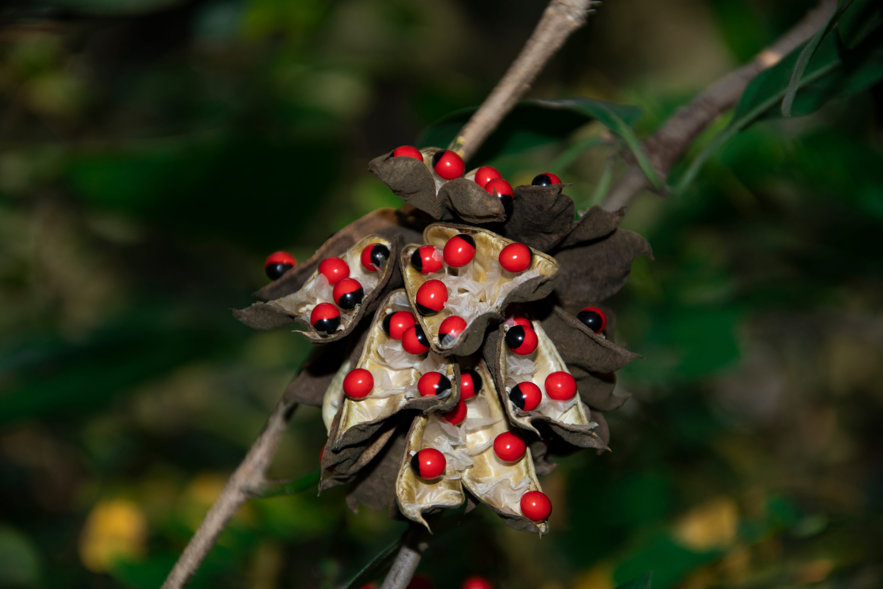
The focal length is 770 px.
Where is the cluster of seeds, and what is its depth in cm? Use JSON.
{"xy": [450, 326], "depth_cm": 13.2}
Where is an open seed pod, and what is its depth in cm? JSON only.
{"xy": [382, 398], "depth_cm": 14.7}
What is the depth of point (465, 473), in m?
0.147
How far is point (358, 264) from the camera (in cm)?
15.5
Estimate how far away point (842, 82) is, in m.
0.183
